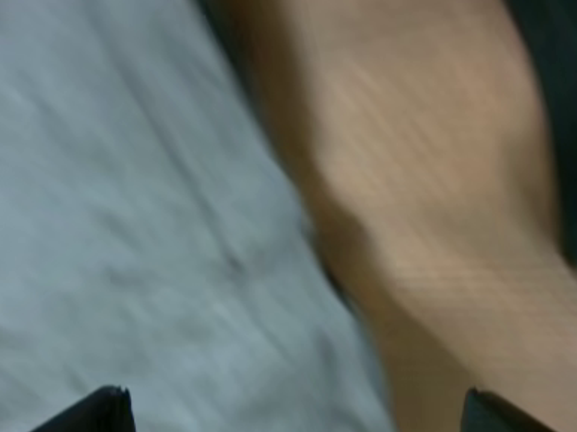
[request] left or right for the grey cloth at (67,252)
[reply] left
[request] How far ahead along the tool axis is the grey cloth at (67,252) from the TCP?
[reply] about 10.5 cm
